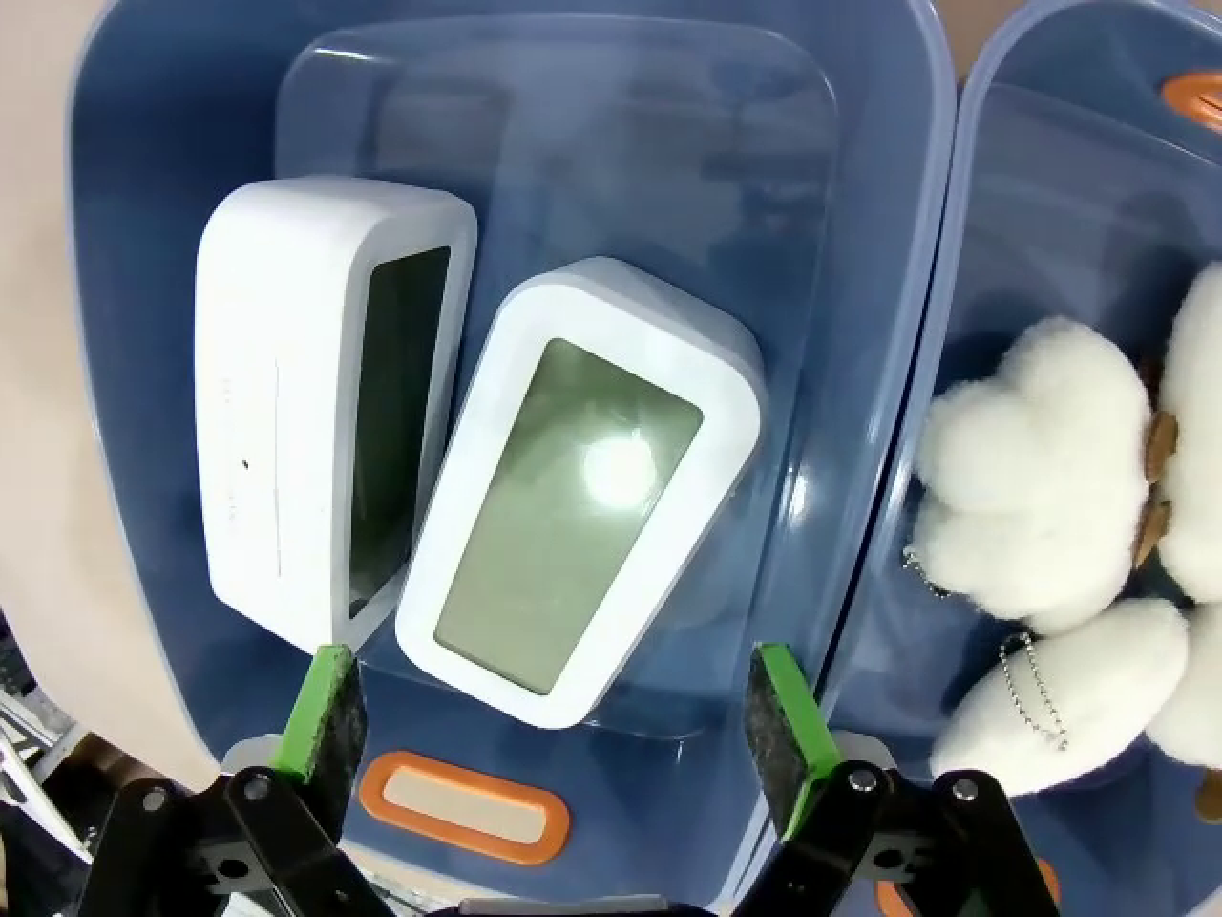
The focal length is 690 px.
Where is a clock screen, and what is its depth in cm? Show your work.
Pixel: (575, 507)
Edge pixels: (489, 486), (626, 555)
Size in pixels = √((626 − 489)² + (555 − 486)²) = 153 px
Physical size ≈ 4.0 cm
Distance from the camera = focal length × physical size ÷ size in pixels = 690 × 4.0 ÷ 153 = 18.0 cm
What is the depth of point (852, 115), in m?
0.154
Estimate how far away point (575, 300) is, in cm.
15.5
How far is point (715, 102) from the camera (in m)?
0.174
